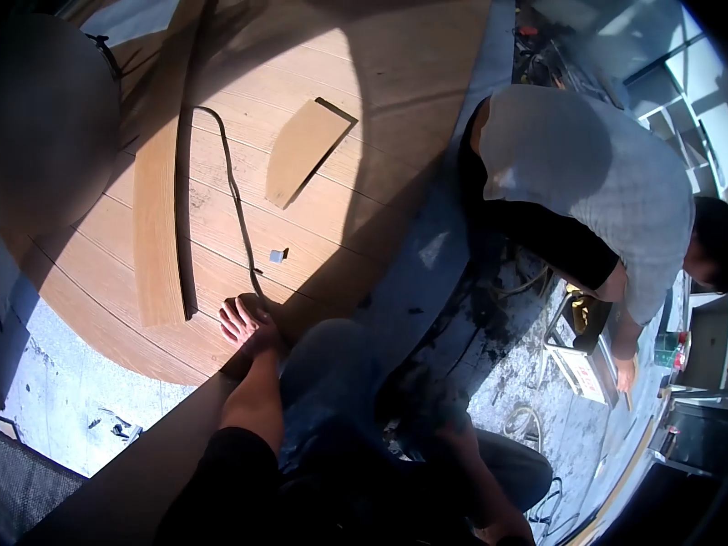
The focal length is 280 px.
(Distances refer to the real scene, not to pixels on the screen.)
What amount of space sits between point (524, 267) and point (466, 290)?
29.5 cm

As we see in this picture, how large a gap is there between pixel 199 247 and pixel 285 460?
55.0 centimetres

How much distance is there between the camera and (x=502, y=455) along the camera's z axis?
0.435 m

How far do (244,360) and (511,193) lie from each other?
2.299 ft

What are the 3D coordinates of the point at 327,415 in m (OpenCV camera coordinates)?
(-0.064, 0.257, 0.458)

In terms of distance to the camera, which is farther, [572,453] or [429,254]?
[572,453]

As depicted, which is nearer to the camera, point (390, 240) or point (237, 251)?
point (237, 251)

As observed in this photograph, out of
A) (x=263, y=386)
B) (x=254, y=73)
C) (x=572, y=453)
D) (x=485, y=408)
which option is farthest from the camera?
(x=572, y=453)

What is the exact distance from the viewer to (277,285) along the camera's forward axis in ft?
2.187

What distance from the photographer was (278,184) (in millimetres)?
661

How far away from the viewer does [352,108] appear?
0.756m

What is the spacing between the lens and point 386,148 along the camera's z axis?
2.498 ft

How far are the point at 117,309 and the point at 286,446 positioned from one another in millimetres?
594

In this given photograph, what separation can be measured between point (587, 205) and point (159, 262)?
3.207 ft

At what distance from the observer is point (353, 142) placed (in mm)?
745

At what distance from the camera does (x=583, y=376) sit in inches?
31.98

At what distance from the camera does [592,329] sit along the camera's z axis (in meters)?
0.767

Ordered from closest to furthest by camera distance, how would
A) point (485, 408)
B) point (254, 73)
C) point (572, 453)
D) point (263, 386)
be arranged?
point (263, 386), point (254, 73), point (485, 408), point (572, 453)

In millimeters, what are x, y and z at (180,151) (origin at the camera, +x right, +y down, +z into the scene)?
(-528, -359, 637)

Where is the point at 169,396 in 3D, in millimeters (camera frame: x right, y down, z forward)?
(-545, 353, 600)

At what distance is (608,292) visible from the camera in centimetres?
46.1

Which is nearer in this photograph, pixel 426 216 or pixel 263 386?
pixel 263 386

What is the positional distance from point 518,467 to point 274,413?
48.5cm
